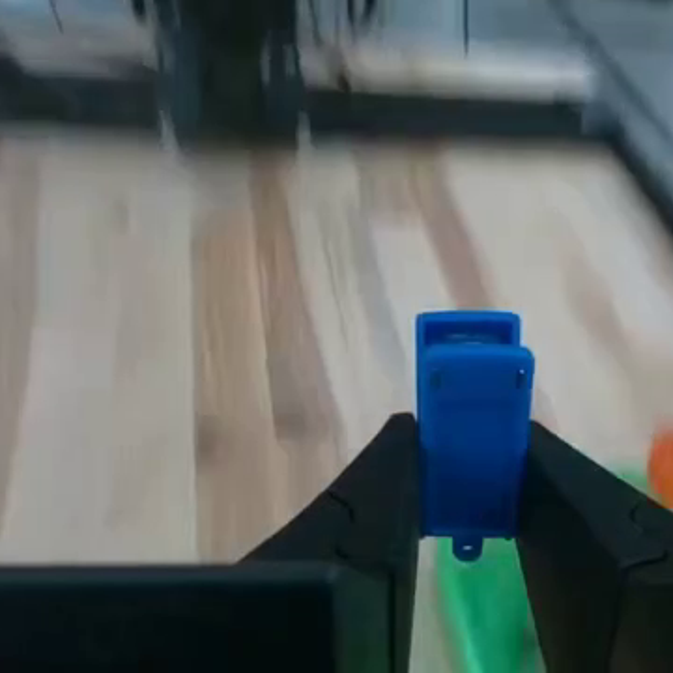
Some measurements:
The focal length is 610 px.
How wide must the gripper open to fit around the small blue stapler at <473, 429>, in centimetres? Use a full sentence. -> The estimated width of the small blue stapler at <473, 429> is 1.7 centimetres.
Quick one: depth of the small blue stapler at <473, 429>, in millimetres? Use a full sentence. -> Measured from the camera, the small blue stapler at <473, 429> is 92 millimetres away.
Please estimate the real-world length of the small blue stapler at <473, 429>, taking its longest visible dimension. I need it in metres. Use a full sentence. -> Tip to tip, the small blue stapler at <473, 429> measures about 0.041 metres.
